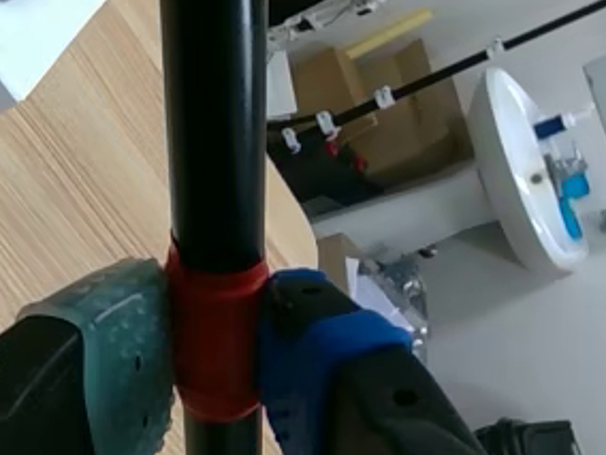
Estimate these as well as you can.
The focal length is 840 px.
Q: please estimate depth for pixel (3, 63)
[cm]
A: Pixel (3, 63) sits about 30 centimeters away.
Q: Need the farther of pixel (429, 191) and pixel (329, 317) from the camera.
A: Pixel (429, 191), by depth.
Q: Which is the closer of the two, pixel (201, 56) or pixel (496, 398)?
A: Pixel (201, 56) is closest.
Q: Is pixel (427, 246) at less than 500 centimeters from the camera? Answer yes or no.
A: Yes
Q: how far away is pixel (543, 250) from the camera in this shot
[cm]
A: It's 219 centimeters away.
